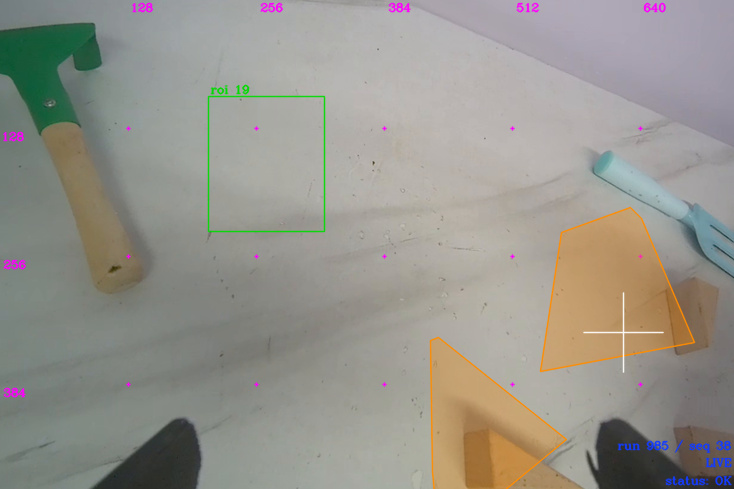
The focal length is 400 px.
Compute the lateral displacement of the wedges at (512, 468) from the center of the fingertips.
Approximately 59 millimetres to the right.
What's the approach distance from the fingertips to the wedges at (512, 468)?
Around 73 millimetres forward.
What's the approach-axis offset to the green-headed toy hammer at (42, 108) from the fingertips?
152 millimetres more.
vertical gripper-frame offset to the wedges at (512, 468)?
You need 122 millimetres down.
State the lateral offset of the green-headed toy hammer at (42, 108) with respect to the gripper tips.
That's 189 millimetres to the left.
